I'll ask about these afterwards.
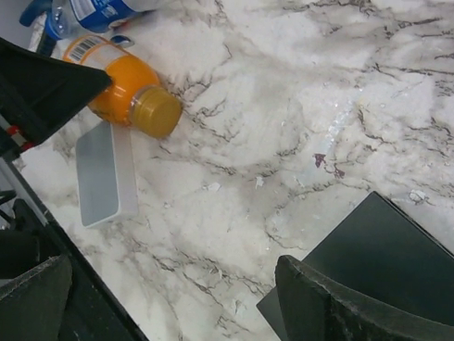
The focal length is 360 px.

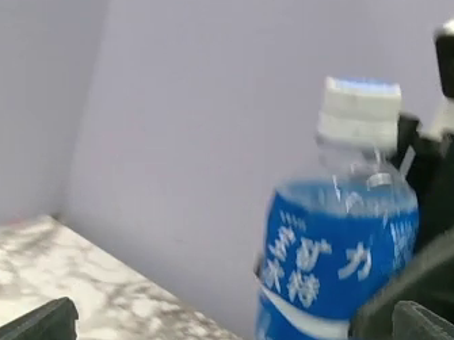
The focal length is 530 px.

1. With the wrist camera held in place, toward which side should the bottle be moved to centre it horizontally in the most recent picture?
Left.
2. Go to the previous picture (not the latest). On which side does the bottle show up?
Left.
